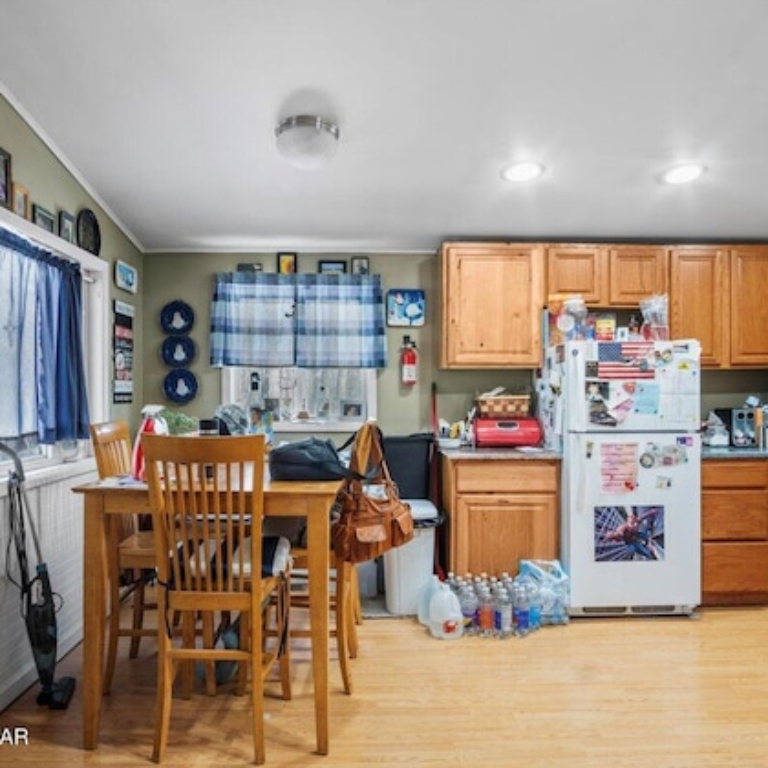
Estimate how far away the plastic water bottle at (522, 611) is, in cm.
284.8
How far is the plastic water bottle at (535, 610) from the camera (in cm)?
291.2
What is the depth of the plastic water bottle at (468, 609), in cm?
288.1
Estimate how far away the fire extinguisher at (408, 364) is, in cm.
380.3
